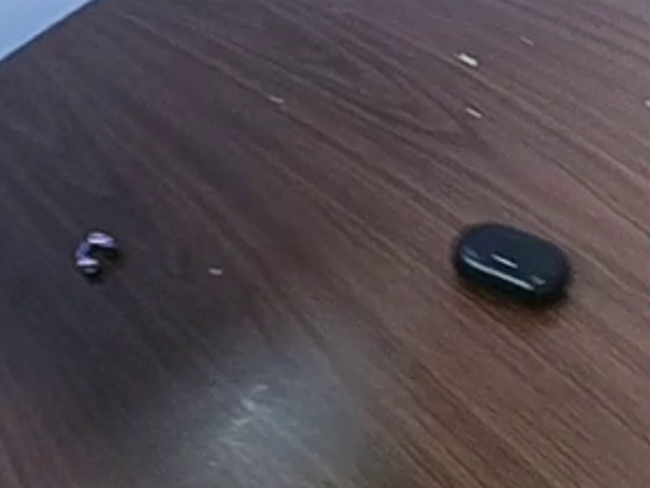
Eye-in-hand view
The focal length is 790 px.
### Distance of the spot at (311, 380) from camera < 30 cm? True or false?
False.

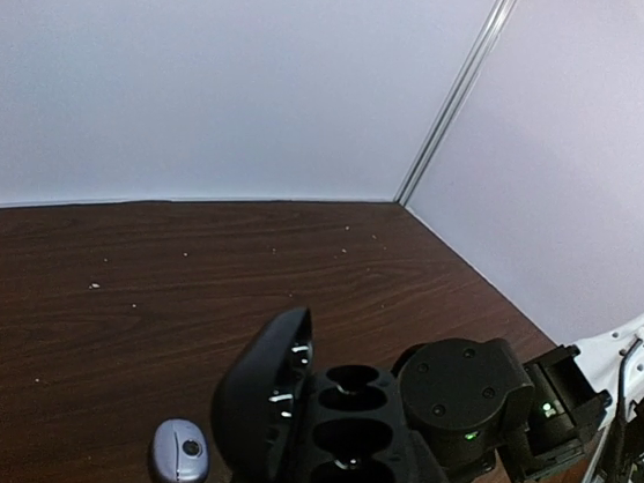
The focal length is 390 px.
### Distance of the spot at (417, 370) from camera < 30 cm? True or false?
True.

